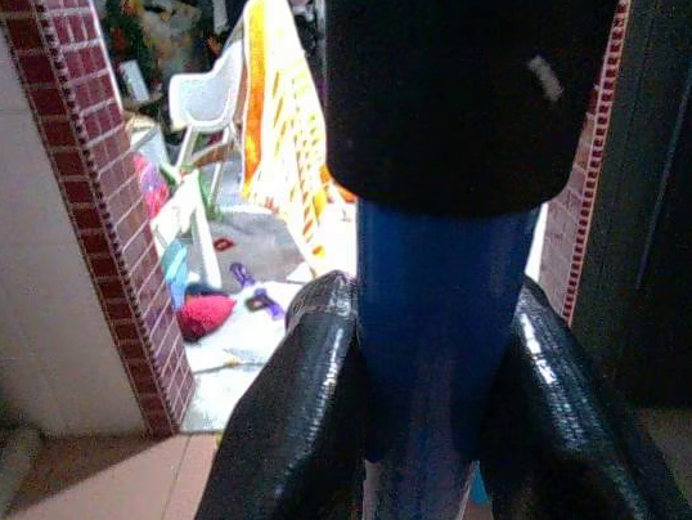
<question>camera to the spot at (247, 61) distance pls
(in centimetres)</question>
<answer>147.8 cm</answer>
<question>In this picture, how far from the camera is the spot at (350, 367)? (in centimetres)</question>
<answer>6.9 cm</answer>
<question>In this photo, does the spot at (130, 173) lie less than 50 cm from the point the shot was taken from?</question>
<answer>nope</answer>
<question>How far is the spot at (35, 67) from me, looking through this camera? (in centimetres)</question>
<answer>81.2 cm</answer>
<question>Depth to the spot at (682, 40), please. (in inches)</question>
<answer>31.4 in</answer>
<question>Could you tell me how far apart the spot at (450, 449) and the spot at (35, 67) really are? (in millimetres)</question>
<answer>937 mm</answer>
